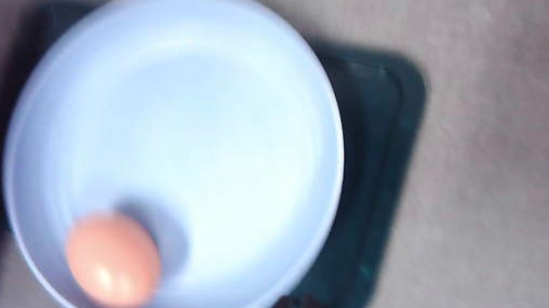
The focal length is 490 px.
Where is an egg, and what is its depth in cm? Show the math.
Position in the image: (114, 263)
Endpoints: (86, 215), (143, 306)
Size in the image = sqrt((143 - 86)**2 + (306 - 215)**2) = 107 px
True size ~ 5.7 cm
Depth = focal length * true size / size in the image = 490 * 5.7 / 107 = 26.1 cm
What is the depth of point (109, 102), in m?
0.299
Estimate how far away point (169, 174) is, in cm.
29.3
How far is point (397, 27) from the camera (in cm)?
28.5
